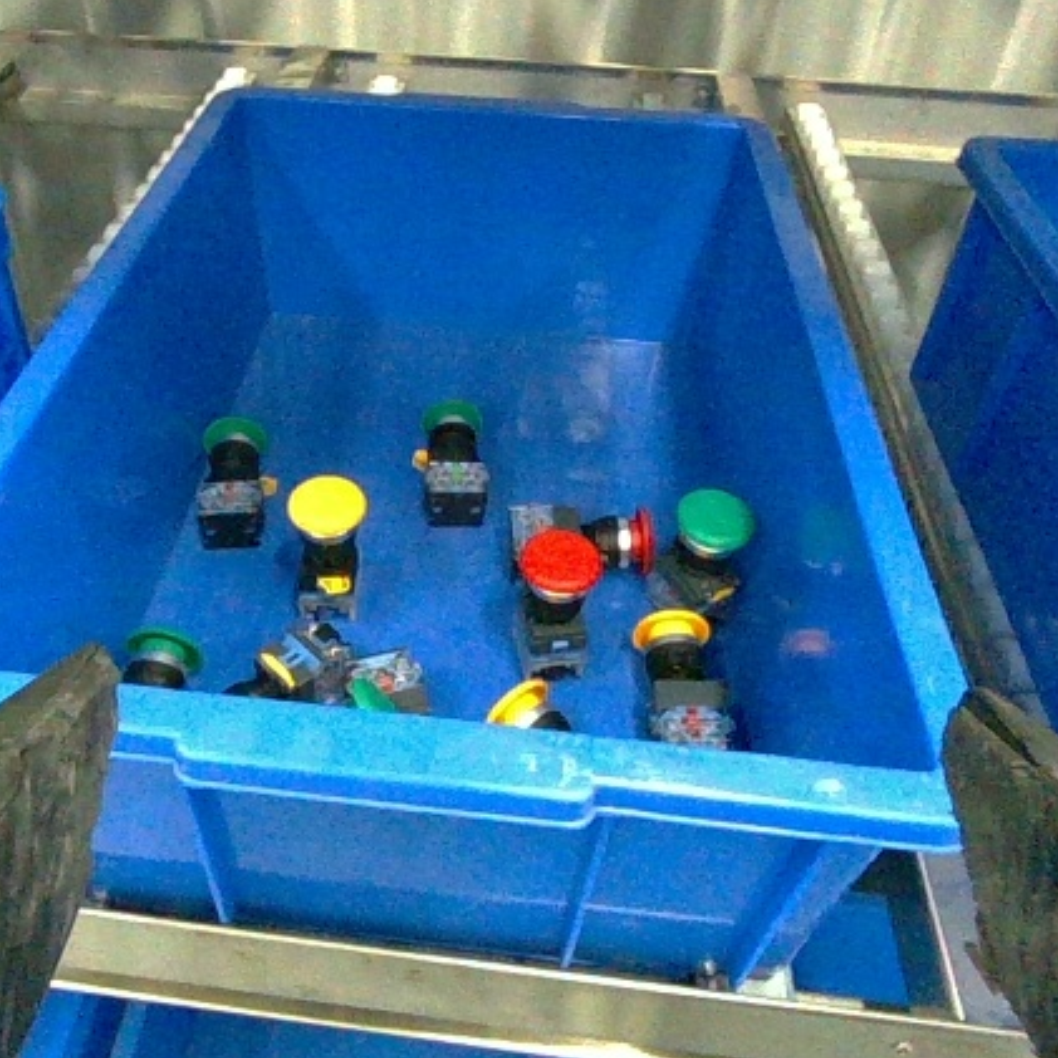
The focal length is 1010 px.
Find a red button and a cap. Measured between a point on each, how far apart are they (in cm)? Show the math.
Red button: at (561, 561), depth ≈ 49.7 cm
Cap: at (325, 503), depth ≈ 52.7 cm
Difference across the image ≈ 12.3 cm
Depth difference = 52.7 - 49.7 = 3.0 cm
Total distance = √(difference across the image² + depth difference²) = √(12.3² + 3.0²) = 12.7 cm
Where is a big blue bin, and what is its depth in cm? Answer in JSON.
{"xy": [662, 282], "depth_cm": 73.3}
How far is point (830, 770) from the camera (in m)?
0.294
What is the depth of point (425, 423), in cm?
63.9
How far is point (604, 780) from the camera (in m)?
0.289
